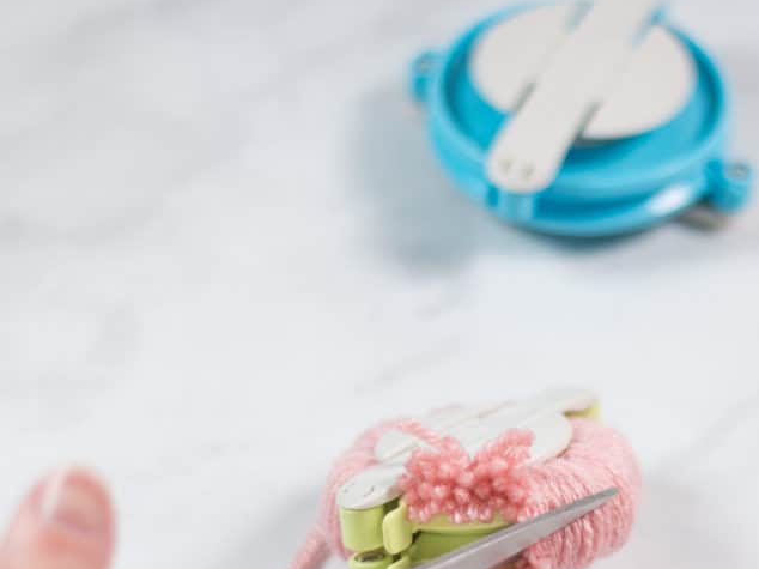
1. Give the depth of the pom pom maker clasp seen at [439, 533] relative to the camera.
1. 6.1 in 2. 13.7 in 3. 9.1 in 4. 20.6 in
2. 13.7 in
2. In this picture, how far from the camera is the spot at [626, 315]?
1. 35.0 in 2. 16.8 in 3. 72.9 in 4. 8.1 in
2. 16.8 in
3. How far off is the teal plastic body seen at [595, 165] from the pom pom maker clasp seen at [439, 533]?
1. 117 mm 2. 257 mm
1. 117 mm
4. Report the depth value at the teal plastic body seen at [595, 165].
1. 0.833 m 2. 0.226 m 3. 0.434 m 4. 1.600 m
3. 0.434 m
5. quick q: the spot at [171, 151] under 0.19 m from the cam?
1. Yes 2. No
2. No
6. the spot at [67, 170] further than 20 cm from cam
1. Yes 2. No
1. Yes
